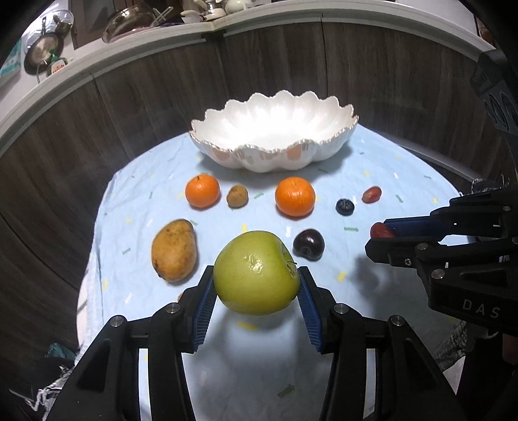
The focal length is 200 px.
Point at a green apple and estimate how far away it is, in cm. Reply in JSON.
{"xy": [256, 275], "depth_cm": 8.7}
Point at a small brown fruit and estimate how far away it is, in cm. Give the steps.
Location: (238, 195)
Edge pixels: (237, 185), (237, 207)
Span in the image = 207 - 185 = 22 px
Physical span: about 2.8 cm
Distance = focal length * physical span / span in the image = 200 * 2.8 / 22 = 25.5 cm
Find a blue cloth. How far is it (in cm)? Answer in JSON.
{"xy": [249, 360], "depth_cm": 12.6}
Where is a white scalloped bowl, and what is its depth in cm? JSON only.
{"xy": [263, 133], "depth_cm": 37.3}
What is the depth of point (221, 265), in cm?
9.5
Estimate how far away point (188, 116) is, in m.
0.560
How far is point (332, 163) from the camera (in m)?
0.280
